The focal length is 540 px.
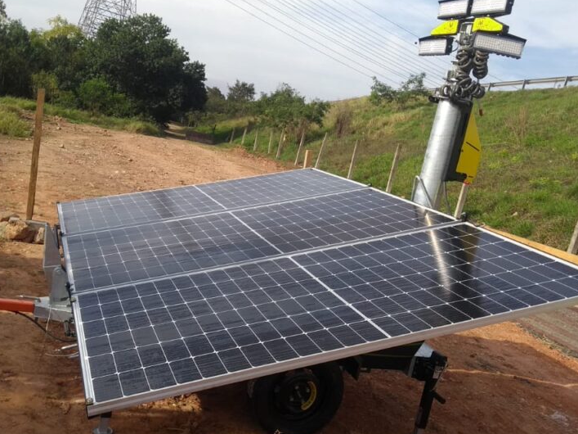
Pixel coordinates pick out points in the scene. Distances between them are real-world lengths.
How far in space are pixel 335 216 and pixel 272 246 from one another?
130 cm

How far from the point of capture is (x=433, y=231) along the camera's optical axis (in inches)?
245

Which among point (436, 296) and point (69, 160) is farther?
point (69, 160)

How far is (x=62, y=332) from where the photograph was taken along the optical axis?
286 inches

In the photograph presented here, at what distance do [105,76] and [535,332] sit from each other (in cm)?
4593

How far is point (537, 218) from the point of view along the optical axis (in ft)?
49.7

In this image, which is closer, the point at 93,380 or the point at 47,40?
the point at 93,380

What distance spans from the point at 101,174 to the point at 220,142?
29877mm

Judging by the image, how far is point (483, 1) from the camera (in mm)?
7500

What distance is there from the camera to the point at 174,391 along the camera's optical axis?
3634 mm

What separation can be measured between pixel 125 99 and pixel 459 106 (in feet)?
140

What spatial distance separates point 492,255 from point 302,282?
199 cm

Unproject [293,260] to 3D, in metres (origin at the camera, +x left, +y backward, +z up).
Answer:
(-0.04, -5.67, -0.46)

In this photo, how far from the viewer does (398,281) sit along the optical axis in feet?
16.8

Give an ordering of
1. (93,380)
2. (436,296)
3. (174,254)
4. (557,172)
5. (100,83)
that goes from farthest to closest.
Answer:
(100,83)
(557,172)
(174,254)
(436,296)
(93,380)

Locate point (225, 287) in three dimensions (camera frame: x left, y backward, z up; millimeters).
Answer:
(604, -5119, -660)

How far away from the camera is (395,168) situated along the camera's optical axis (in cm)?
2000

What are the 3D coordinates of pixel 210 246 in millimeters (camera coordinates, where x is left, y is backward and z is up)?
(914, -6292, -337)

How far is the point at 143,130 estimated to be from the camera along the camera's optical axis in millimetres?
39560

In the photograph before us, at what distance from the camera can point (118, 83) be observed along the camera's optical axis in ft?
160

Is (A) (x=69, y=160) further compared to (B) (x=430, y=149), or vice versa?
(A) (x=69, y=160)

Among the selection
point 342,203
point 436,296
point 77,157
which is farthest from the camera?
point 77,157

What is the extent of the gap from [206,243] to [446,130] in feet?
12.6
